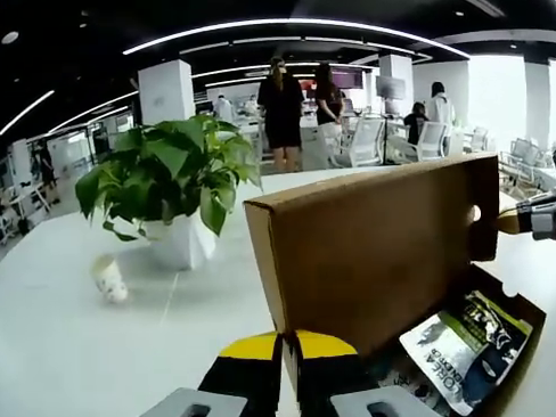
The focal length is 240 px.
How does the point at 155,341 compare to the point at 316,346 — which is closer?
the point at 316,346

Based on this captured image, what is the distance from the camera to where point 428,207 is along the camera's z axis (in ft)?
0.61

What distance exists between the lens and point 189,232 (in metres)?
0.42

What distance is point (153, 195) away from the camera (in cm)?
34.6

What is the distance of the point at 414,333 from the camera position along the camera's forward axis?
7.67 inches

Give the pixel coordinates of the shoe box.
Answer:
[371,253]

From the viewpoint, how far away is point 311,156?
301.2cm

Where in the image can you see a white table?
[64, 342]

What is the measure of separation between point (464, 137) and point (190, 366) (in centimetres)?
522.1

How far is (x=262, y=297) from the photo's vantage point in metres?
0.38

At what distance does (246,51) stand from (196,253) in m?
6.21

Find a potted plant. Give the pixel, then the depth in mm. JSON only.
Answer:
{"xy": [172, 188], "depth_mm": 362}

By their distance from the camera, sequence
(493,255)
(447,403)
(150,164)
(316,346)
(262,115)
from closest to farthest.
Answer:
(316,346) → (447,403) → (493,255) → (150,164) → (262,115)

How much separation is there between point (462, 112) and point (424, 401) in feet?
21.00

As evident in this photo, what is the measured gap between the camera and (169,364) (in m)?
0.26

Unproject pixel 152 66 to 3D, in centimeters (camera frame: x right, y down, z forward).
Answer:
(-280.6, -319.0, 413.4)

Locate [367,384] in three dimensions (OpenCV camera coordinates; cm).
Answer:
(2.8, 5.6, 5.8)

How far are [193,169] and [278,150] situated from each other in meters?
2.46

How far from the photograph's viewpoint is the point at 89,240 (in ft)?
2.04

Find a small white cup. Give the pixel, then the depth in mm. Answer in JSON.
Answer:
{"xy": [111, 279], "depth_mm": 349}

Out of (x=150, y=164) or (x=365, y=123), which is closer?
(x=150, y=164)
